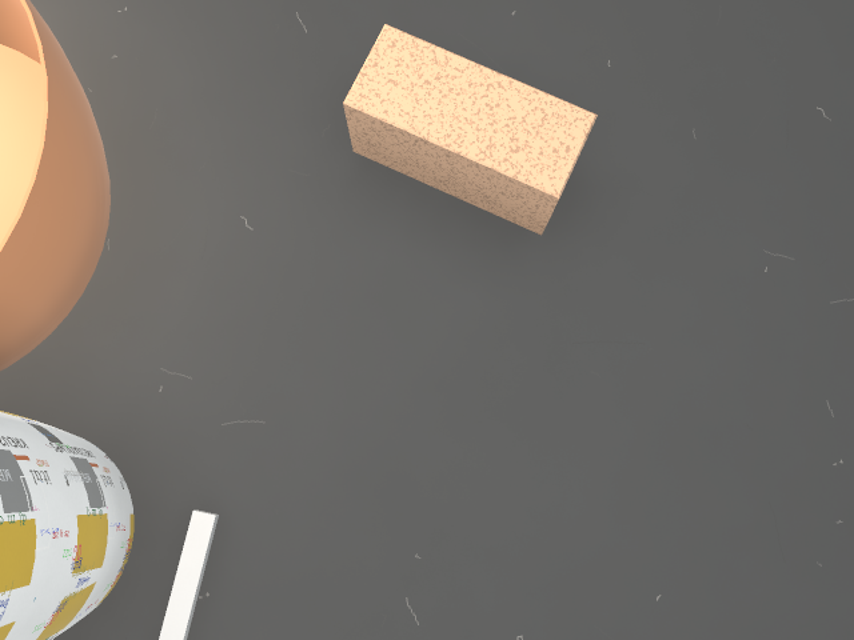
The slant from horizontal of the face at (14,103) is 0°.
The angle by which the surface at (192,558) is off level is 0°.
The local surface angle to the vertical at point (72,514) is 3°.
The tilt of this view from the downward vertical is 11°.
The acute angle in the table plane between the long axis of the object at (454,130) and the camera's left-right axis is 25°.
